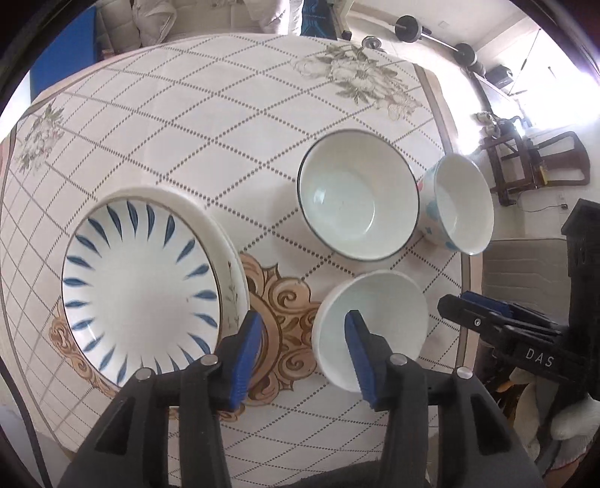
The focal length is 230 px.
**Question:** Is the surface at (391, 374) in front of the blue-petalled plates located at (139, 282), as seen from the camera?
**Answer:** yes

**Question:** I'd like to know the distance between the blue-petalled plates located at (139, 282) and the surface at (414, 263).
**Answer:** I'd say 296 mm.

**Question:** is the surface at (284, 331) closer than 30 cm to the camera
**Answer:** yes

